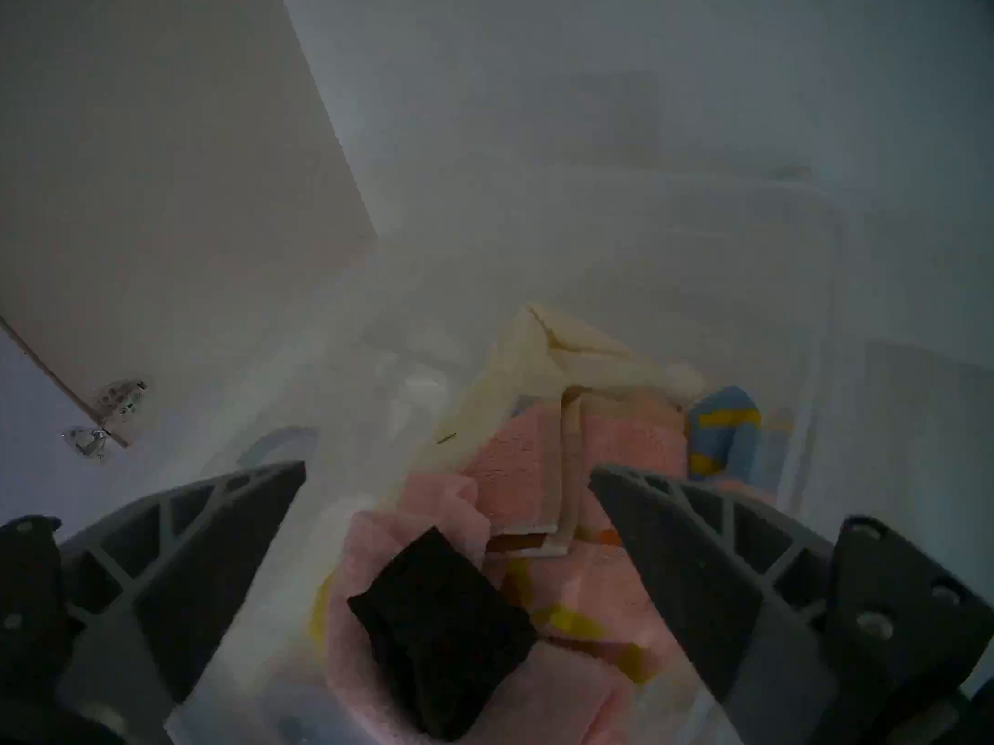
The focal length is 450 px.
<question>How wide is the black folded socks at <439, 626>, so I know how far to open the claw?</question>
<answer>0.089 m</answer>
